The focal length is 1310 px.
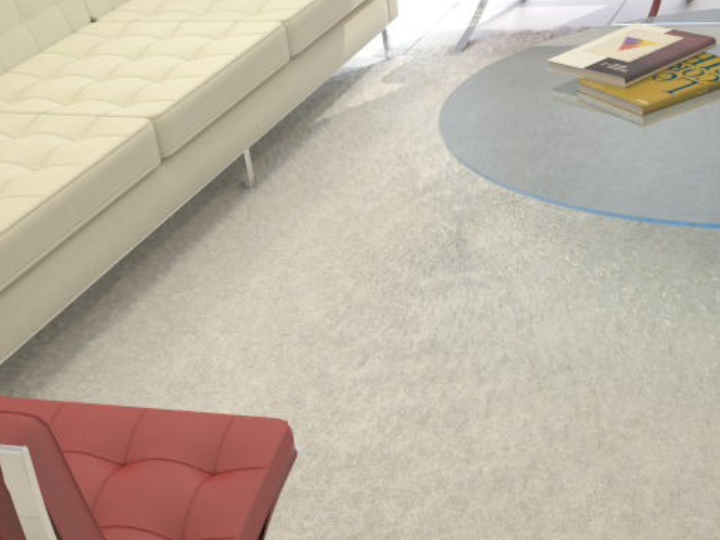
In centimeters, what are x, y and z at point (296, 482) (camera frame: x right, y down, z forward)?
(-13, 42, 263)

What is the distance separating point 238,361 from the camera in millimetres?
3080

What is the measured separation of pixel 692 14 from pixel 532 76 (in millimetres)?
570

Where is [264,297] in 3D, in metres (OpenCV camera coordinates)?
(-0.24, 0.07, 3.33)

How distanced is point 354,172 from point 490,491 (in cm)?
163

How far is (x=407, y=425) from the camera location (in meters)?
2.76

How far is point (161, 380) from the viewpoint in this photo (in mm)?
3041

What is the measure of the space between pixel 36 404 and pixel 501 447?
36.3 inches

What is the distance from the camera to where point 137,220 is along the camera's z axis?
335 centimetres

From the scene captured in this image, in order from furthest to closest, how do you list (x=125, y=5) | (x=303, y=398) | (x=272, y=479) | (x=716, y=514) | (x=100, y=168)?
(x=125, y=5), (x=100, y=168), (x=303, y=398), (x=716, y=514), (x=272, y=479)

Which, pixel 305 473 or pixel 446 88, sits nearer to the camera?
pixel 305 473

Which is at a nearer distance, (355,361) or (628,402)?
(628,402)

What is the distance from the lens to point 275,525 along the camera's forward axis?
2522 mm

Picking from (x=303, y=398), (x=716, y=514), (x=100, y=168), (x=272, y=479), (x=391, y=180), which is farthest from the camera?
(x=391, y=180)

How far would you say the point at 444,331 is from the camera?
10.1 ft

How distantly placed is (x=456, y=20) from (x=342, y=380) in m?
2.61

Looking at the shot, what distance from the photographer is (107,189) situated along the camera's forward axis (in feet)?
10.5

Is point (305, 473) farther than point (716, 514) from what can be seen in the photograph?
Yes

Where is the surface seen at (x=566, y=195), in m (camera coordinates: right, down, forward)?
(0.42, -0.15, 2.70)

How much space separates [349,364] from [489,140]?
600 mm

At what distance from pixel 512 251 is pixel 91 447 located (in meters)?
1.50

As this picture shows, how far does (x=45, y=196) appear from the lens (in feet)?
9.85

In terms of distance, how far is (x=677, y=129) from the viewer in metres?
2.91
